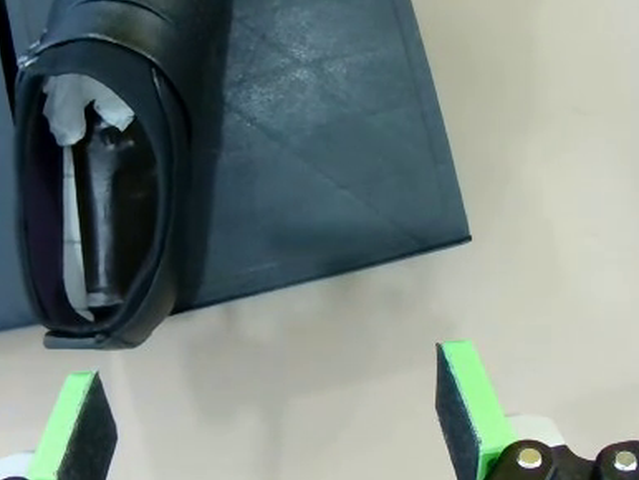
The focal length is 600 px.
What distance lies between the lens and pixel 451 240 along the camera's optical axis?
31.0 cm

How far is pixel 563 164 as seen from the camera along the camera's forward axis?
1.222 feet

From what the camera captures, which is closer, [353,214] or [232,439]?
[353,214]

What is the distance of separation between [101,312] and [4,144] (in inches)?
4.62

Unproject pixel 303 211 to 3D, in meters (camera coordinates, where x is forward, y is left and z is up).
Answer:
(0.307, 0.008, 0.015)

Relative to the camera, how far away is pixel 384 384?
14.27 inches

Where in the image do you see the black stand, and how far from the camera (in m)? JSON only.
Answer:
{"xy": [310, 93], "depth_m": 0.299}

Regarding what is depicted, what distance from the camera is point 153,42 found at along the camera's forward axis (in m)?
0.212

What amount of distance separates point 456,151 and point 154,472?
28.4 cm

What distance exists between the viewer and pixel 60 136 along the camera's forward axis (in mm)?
259

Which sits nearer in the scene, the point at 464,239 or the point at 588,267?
the point at 464,239

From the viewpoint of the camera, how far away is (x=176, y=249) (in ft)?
0.801

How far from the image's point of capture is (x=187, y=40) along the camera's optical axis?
9.06 inches

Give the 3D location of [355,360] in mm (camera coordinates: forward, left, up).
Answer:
(365, -22, -74)

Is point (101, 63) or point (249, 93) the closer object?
point (101, 63)

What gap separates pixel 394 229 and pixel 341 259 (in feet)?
0.103

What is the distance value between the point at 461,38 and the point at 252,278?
216 mm

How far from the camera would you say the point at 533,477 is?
0.090 m
